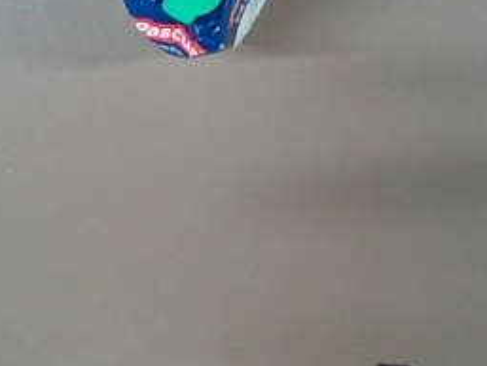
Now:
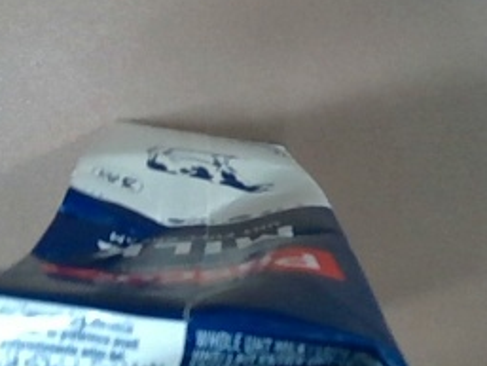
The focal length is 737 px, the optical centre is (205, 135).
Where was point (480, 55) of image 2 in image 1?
out of view
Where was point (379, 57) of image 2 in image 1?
out of view
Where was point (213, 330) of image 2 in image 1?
out of view
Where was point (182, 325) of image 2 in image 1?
out of view
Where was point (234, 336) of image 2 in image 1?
out of view
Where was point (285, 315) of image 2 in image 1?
out of view
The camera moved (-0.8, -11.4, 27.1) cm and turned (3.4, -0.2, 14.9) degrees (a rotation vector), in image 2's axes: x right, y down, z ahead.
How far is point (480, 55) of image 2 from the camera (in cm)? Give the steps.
In image 1: out of view, so can't triangulate
Depth by eye: about 28.6 cm
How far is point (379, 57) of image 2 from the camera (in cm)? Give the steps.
In image 1: out of view, so can't triangulate
Depth by eye: about 28.6 cm
